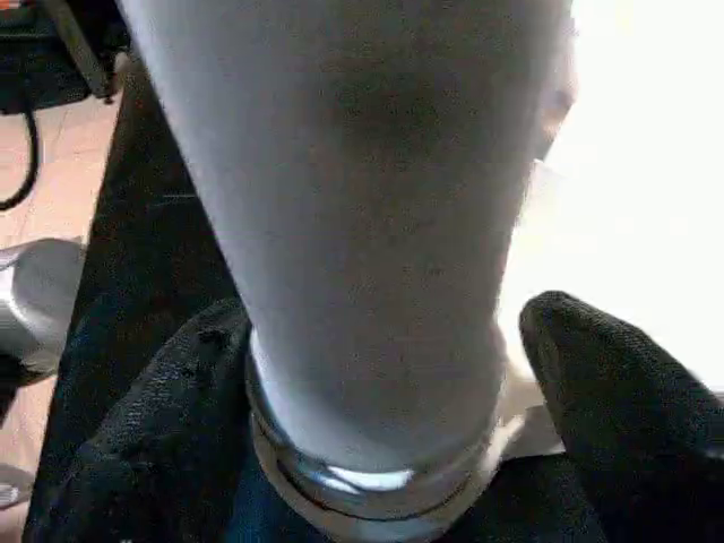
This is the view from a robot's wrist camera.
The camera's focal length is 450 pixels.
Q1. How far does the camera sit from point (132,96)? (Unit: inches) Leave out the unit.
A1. 9.9

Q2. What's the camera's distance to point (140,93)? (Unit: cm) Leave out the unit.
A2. 25.1

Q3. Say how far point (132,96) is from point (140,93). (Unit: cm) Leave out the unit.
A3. 0.5

